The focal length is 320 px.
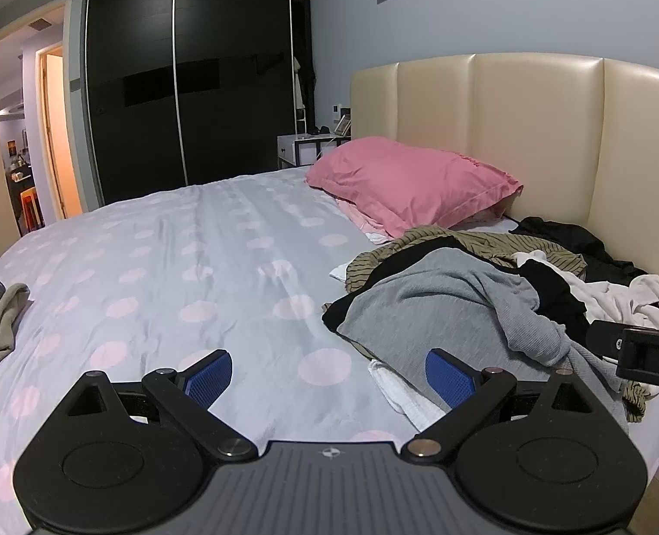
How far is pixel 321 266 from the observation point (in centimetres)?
67.3

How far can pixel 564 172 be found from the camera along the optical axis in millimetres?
660

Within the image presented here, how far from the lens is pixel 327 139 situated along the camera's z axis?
182.4 cm

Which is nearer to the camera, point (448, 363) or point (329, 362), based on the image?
point (448, 363)

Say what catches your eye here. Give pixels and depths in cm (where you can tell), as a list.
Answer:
- pink pillow [411, 182]: 82.6 cm
- bedside table [303, 147]: 178.7 cm
- small folded garment [1, 320]
- dark wardrobe [177, 87]: 194.9 cm
- pale spotted bedspread [177, 264]: 70.8 cm

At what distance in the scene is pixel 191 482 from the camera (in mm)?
45

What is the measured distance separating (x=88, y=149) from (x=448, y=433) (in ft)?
9.032

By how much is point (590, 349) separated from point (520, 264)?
0.619 ft

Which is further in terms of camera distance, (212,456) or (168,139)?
(168,139)

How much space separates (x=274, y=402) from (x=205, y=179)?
7.706ft

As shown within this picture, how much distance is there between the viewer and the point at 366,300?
1.533 feet

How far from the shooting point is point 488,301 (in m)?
0.350

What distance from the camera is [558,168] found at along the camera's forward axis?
67.5 cm

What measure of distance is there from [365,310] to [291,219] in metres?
0.547

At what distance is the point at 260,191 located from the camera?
1.275m

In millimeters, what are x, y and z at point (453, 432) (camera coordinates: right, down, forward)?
(28, 38, 63)

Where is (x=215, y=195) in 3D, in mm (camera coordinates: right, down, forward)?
(-477, -303, 1262)

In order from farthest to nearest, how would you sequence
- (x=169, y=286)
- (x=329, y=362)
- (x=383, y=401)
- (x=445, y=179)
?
(x=445, y=179) > (x=169, y=286) > (x=329, y=362) > (x=383, y=401)
